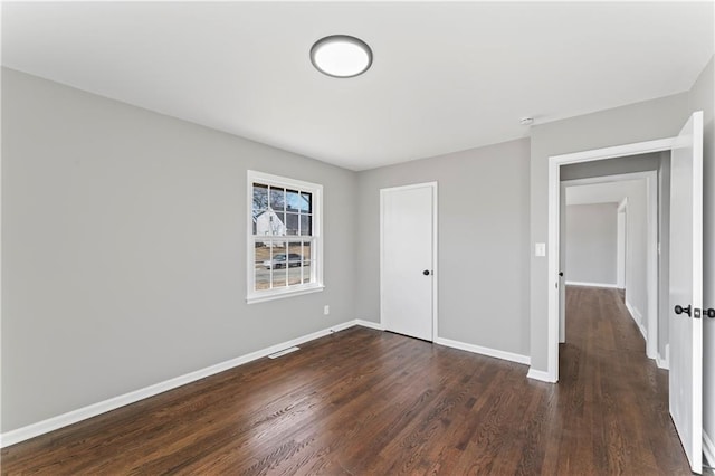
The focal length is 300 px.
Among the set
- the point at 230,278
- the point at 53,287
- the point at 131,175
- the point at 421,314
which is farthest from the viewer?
the point at 421,314

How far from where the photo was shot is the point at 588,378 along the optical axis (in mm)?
2965

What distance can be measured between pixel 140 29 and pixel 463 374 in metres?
3.70

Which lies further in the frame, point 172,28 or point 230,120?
point 230,120

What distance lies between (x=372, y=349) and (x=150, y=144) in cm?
323

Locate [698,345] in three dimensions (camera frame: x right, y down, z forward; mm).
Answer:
(1963, 620, 1729)

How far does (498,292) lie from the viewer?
3.54 metres

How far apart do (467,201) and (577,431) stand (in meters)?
2.49

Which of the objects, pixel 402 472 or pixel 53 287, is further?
pixel 53 287

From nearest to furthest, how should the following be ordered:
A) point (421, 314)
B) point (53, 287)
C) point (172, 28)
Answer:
point (172, 28)
point (53, 287)
point (421, 314)

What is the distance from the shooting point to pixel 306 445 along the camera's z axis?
2.00 meters

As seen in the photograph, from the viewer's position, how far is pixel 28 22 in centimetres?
162

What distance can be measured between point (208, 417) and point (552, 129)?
3.94 m

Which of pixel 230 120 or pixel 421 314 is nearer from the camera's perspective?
pixel 230 120

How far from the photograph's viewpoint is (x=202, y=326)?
3023mm

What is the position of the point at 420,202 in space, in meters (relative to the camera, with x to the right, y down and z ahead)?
(0.88, -0.49, 4.21)

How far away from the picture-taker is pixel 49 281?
2.16 metres

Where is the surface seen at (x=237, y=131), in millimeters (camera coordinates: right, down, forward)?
(-1273, -1131, 3188)

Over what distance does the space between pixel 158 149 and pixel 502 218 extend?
3.65m

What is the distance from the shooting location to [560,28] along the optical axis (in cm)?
165

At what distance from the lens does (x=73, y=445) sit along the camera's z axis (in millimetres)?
2008

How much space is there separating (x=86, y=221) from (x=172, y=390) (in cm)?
163

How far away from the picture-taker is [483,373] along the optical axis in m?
3.09
